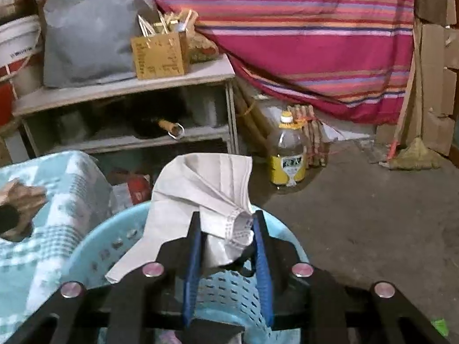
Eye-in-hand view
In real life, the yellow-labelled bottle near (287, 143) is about 31 cm long.
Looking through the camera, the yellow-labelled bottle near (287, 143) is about 105 cm away.
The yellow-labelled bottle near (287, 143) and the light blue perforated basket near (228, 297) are 75 cm apart.
